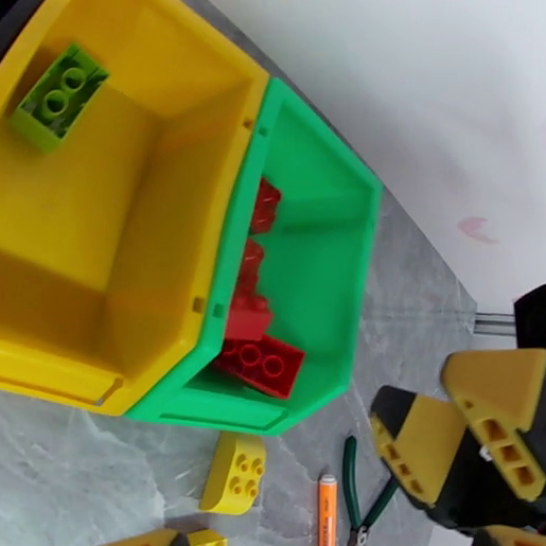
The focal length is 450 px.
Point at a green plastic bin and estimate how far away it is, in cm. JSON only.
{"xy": [318, 245], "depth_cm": 30.1}
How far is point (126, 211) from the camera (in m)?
0.219
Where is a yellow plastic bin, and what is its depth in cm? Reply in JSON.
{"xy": [68, 258], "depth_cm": 19.3}
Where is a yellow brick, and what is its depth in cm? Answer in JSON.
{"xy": [239, 461], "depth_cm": 28.0}
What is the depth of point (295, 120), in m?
0.221
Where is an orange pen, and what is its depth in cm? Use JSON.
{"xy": [327, 487], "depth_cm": 38.5}
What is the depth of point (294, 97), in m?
0.211
